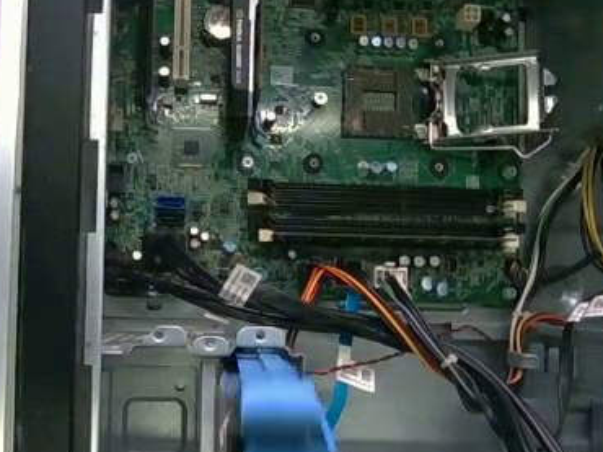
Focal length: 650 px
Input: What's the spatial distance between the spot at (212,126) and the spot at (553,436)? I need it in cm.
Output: 24.0 cm
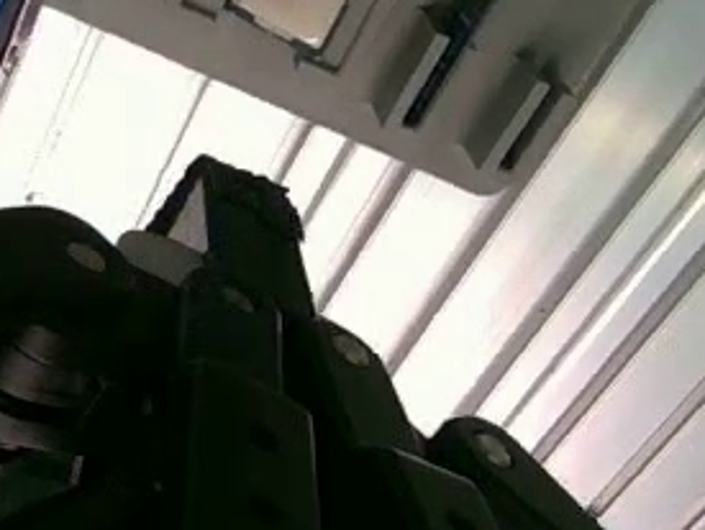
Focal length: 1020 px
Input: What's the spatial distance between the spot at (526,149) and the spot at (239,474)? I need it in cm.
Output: 27.1 cm
